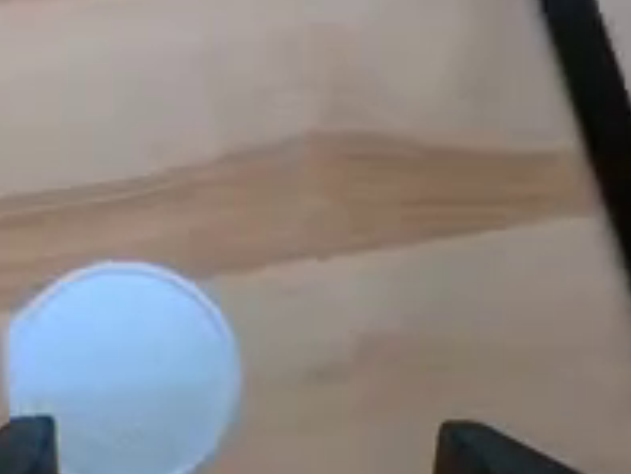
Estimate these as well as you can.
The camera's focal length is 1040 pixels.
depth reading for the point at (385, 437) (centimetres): 18.5
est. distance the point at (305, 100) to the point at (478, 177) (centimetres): 3.6
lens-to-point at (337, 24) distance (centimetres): 20.3
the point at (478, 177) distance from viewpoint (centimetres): 20.2
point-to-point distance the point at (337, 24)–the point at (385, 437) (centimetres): 7.9
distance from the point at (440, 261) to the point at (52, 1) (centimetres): 8.7
